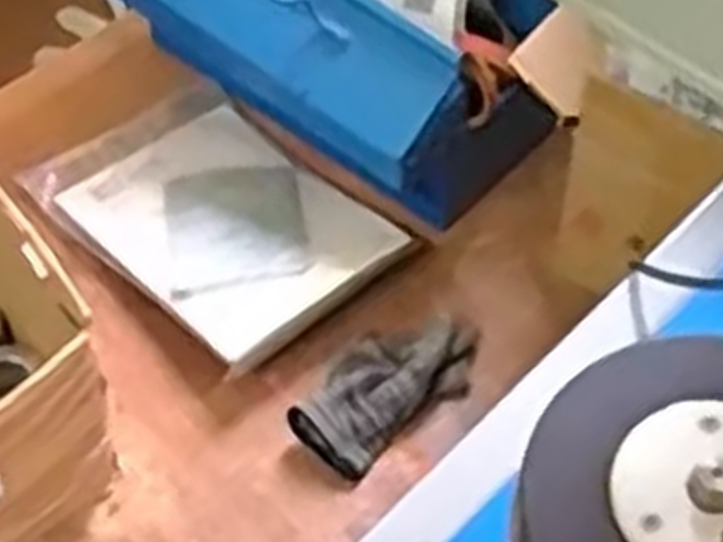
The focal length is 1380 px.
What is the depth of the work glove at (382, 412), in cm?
102.7
